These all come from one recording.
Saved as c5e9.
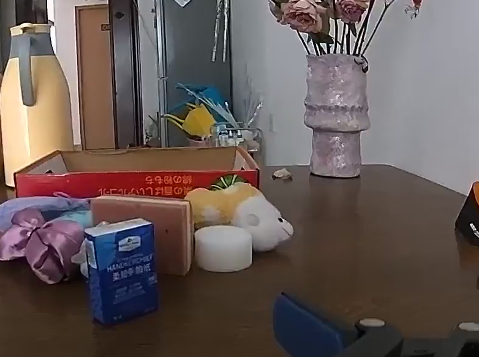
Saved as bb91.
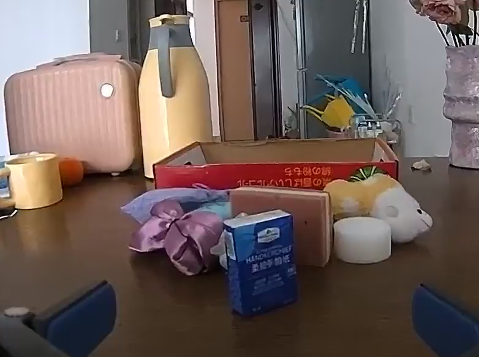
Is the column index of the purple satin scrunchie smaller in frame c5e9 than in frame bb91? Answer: Yes.
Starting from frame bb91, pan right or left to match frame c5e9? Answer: Right.
